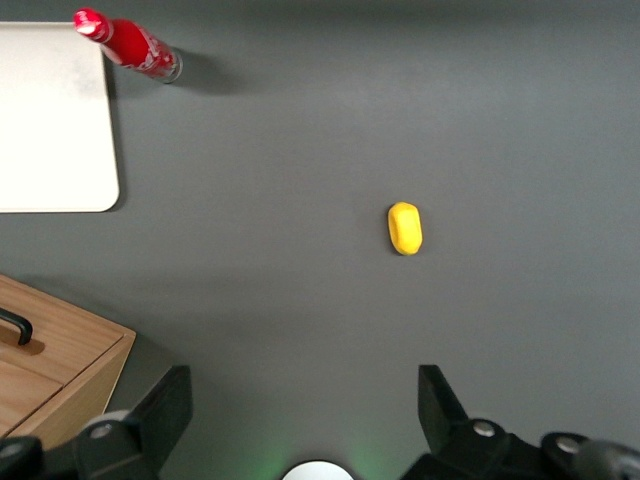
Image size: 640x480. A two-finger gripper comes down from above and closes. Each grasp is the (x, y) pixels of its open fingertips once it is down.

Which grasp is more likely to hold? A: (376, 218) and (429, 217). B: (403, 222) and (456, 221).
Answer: A

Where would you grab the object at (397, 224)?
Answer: [[383, 230], [423, 223]]

